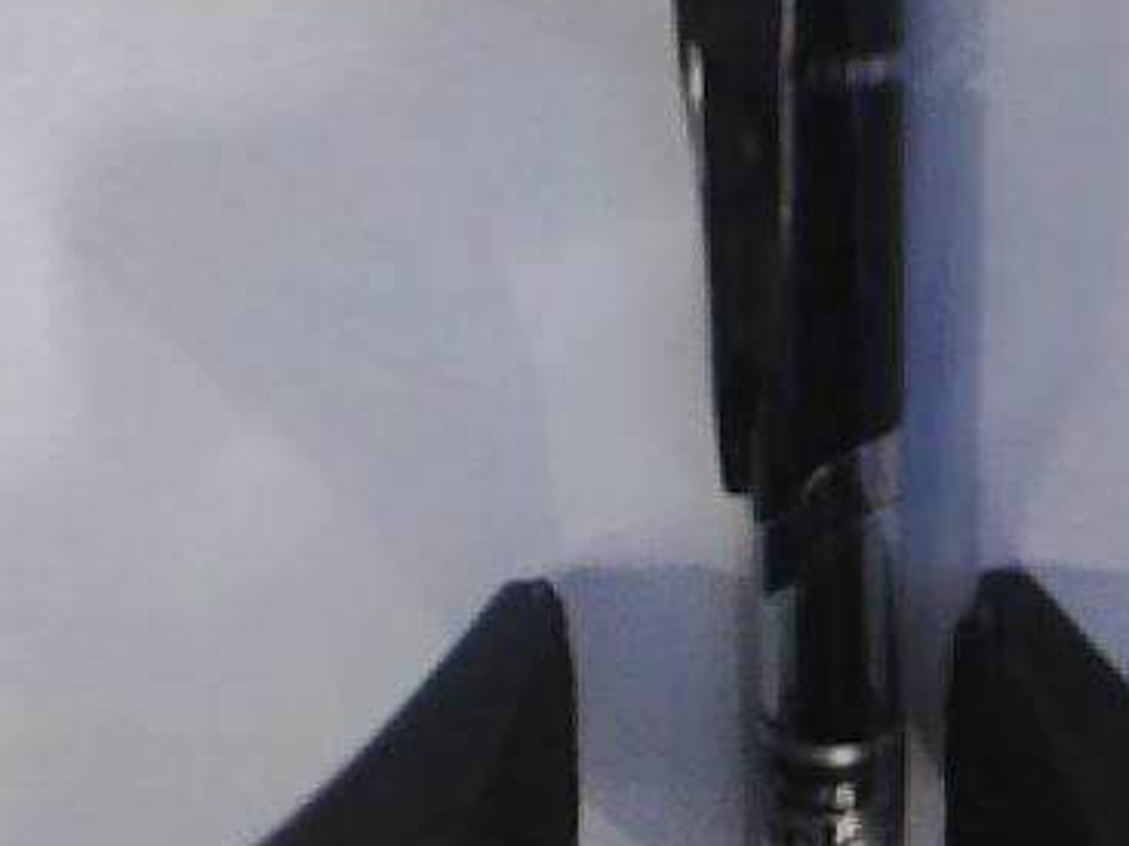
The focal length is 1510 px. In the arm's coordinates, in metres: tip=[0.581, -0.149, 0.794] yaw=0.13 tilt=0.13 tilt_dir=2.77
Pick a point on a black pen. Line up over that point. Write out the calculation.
Black pen: pixel (810, 552)
Going straight down, the gripper lands at: (755, 621)
Offset right in the picture ≈ 0.004 m
Offset up in the picture ≈ 0.011 m
Picture right, in the arm's axes = (cos(yaw), sin(yaw)) = (cos(0.13), sin(0.13)) = (0.992, 0.130)
Picture up, in the arm's axes = (-sin(yaw), cos(yaw)) = (-0.130, 0.992)
Move = offset right × picture right + offset up × picture up = 0.004 × (0.992, 0.130) + 0.011 × (-0.130, 0.992) = (0.003, 0.011) m
Target = tip + move = (0.581, -0.149) + (0.003, 0.011) = (0.584, -0.138) m
Length of the move = √(0.003² + 0.011²) = 0.011 m
Lined up before the move (within 0.02 m)? 0.011 < 0.02, so yes
